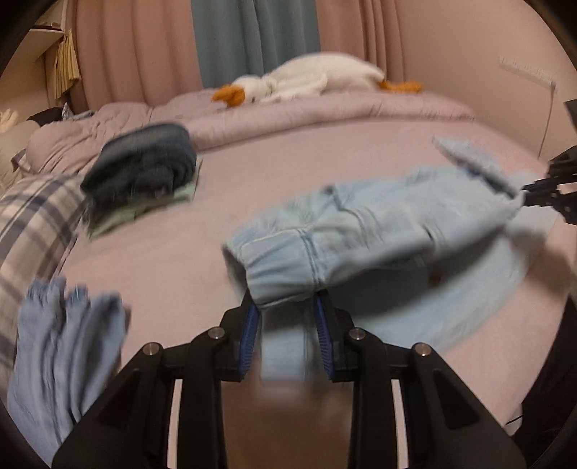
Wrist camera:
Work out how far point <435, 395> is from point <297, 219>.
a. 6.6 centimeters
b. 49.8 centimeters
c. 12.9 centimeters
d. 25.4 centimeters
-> c
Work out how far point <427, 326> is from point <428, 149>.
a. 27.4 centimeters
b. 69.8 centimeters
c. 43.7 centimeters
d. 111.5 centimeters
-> c
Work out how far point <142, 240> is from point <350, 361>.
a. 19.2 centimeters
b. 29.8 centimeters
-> b
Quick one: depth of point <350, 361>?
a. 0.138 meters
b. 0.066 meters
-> b
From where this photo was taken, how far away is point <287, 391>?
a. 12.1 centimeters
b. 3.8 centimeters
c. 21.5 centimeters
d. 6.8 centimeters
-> a
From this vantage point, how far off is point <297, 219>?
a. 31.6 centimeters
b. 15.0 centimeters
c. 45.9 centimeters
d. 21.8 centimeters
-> b
